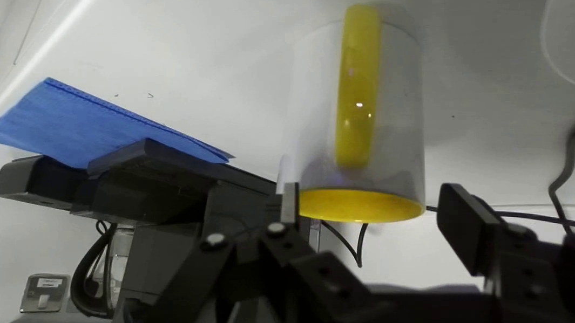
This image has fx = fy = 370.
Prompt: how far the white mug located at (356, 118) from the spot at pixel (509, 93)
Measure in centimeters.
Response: Roughly 15.5 cm.

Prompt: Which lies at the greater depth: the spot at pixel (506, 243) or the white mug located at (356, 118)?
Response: It would be the white mug located at (356, 118).

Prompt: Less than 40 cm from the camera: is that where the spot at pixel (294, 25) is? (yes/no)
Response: Yes

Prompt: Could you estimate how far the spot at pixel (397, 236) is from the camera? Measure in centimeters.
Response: 65.2 cm, roughly.

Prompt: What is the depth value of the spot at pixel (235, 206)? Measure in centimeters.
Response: I'd say 46.7 cm.

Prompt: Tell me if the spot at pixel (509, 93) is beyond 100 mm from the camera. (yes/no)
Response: Yes

